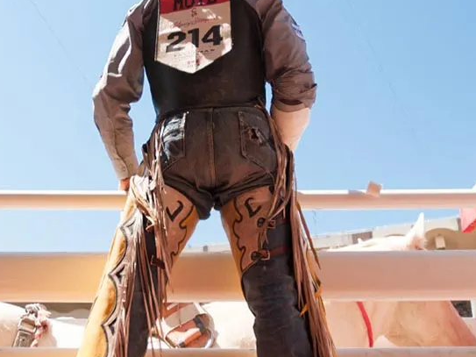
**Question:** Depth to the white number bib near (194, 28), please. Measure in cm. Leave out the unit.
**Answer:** 231

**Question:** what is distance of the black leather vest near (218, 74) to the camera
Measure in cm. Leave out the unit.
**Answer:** 225

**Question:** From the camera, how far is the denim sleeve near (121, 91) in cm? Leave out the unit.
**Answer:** 234

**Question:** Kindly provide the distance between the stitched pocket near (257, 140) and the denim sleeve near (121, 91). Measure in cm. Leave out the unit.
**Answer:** 44

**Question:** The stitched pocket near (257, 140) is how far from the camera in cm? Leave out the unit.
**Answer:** 219

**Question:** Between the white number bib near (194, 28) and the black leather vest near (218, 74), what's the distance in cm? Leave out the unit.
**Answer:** 17

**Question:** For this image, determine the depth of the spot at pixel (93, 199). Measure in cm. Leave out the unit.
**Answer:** 280

